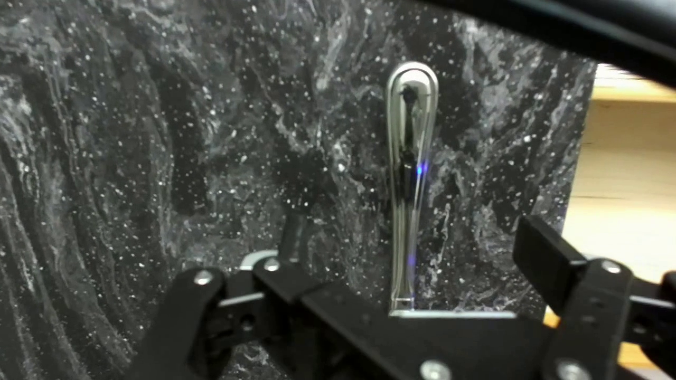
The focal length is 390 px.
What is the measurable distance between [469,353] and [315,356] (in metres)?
0.04

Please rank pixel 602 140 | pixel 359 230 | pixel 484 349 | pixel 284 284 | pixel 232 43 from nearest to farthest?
pixel 484 349
pixel 284 284
pixel 232 43
pixel 359 230
pixel 602 140

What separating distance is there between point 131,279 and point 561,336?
7.43 inches

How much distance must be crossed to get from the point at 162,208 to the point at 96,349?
92mm

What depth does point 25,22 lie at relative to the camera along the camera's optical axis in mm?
162

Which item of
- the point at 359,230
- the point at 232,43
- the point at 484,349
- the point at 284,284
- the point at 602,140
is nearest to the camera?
the point at 484,349

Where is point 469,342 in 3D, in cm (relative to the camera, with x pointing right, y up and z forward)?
(2.9, -3.4, 8.8)

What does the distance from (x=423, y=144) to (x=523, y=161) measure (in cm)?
4.6

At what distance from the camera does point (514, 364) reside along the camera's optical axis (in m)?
0.08

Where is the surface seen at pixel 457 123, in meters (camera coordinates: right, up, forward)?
(0.051, 0.030, 0.168)

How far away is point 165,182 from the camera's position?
179mm

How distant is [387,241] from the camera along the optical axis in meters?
0.18

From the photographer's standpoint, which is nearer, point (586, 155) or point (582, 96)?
point (582, 96)

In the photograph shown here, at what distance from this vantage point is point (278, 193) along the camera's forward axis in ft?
0.59

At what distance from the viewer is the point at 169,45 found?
0.533 feet

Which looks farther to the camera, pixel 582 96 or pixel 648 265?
pixel 648 265

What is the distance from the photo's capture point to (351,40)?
0.16 m

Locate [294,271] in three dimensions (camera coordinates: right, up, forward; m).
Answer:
(-0.013, -0.024, 0.115)

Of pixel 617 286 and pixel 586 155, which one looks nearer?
pixel 617 286

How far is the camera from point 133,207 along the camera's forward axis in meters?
0.18

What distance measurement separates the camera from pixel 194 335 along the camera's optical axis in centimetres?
8.6

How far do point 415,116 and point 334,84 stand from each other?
0.122 ft
